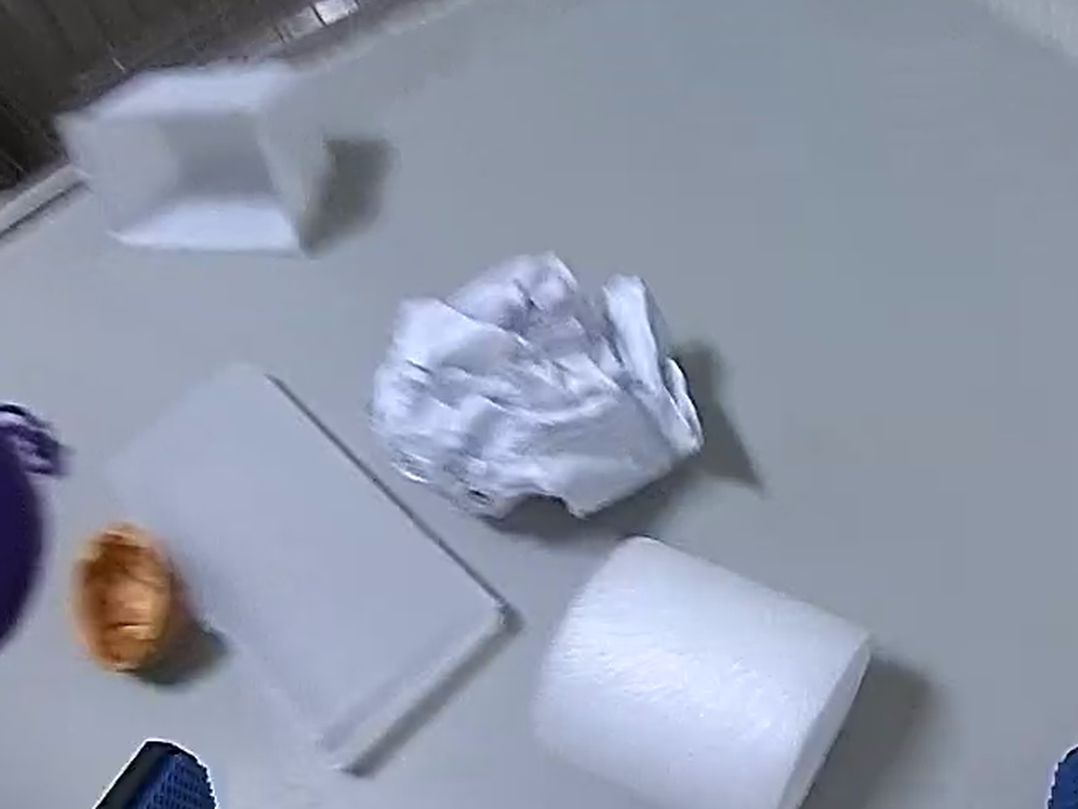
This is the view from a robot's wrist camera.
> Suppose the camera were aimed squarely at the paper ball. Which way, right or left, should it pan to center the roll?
right
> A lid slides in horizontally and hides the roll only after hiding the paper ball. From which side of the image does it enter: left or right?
left
